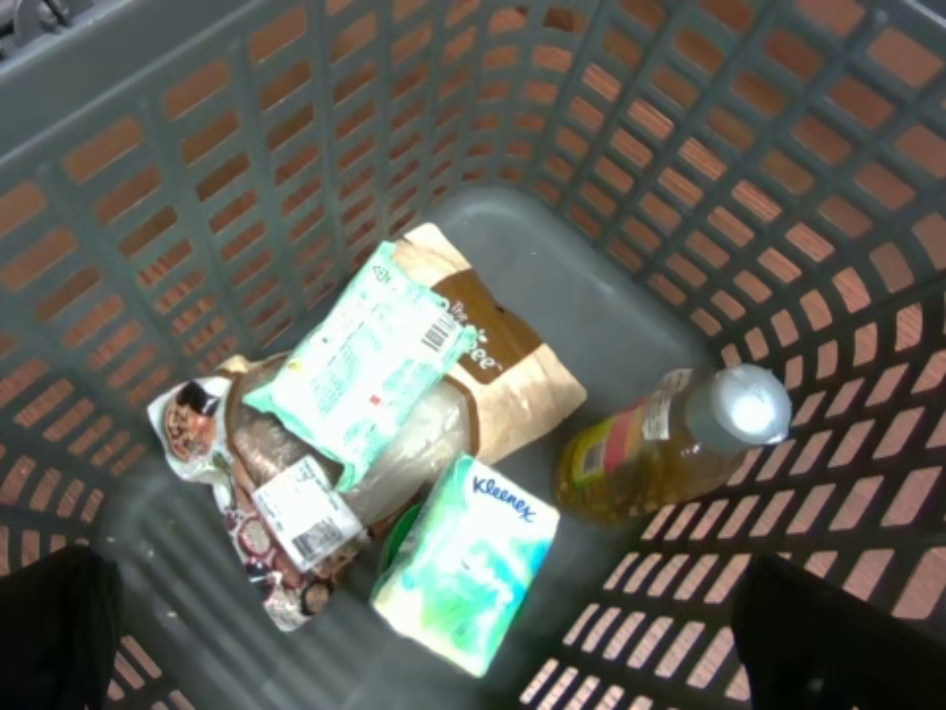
Operator: Hauling the oil bottle at (643, 462) over to the green wipes pack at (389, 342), which side of the oil bottle at (643, 462) is the trailing side, right or left?
Robot: right
Operator: Would the oil bottle at (643, 462) survive a crop that discards the right half of the image?
Robot: no
